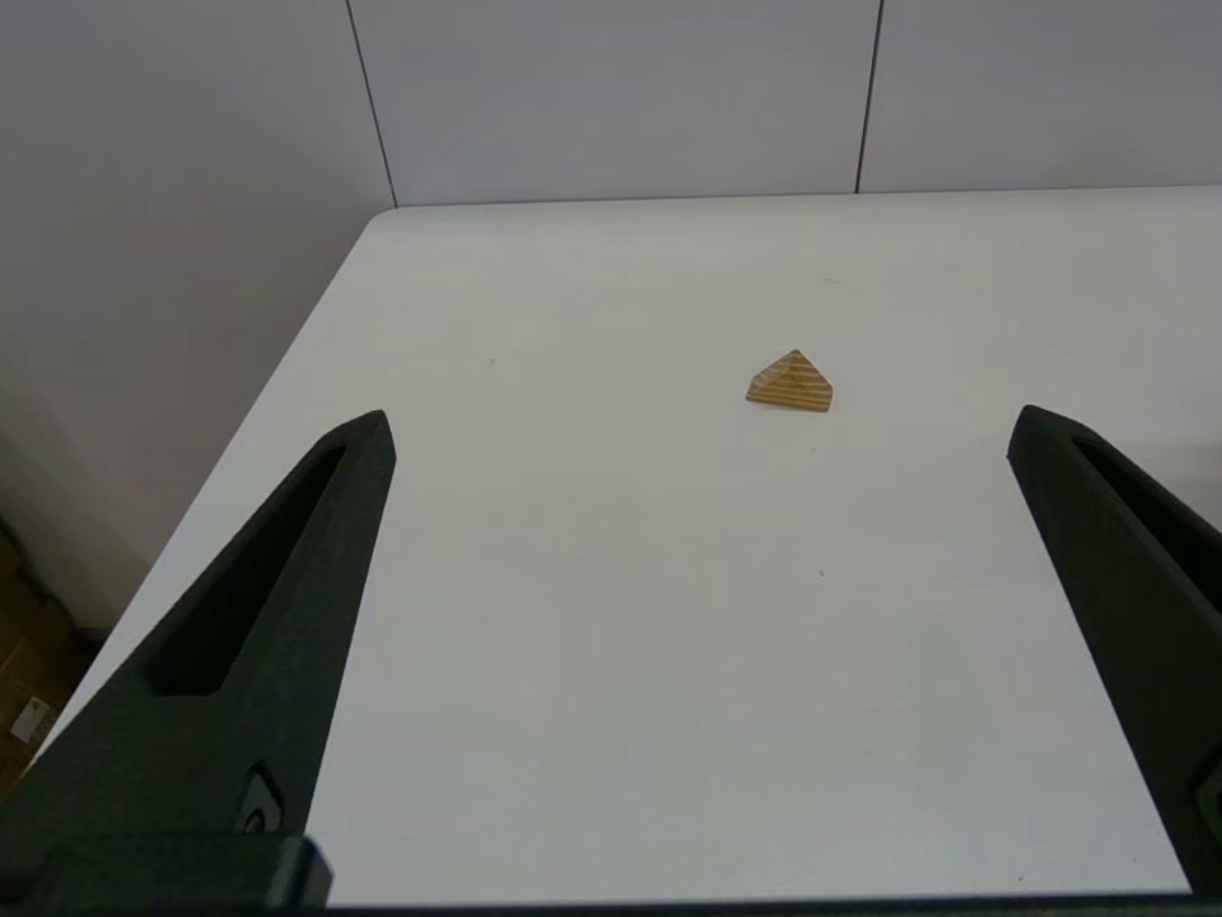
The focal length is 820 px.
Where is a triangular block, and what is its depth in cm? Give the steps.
Location: (791, 386)
Endpoints: (760, 373), (829, 384)
Span in pixels = √((829 - 760)² + (384 - 373)²) = 70 px
Real span ≈ 4.1 cm
Distance from the camera = focal length × real span / span in pixels = 820 × 4.1 / 70 = 48.0 cm
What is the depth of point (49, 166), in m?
0.689
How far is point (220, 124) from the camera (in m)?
0.661
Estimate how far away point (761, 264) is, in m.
0.609
